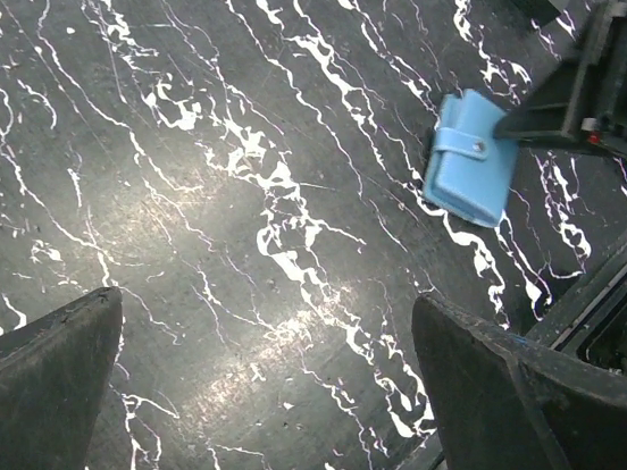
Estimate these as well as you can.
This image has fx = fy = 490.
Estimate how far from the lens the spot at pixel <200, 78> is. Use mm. 372
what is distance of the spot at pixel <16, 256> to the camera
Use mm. 306
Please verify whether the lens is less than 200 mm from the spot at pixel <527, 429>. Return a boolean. true
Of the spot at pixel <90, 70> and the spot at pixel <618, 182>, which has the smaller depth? spot at pixel <90, 70>
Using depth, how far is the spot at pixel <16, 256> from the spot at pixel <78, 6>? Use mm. 187
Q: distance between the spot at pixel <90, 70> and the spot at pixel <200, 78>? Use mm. 80
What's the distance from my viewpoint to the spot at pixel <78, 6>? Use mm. 345
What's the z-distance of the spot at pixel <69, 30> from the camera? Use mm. 340
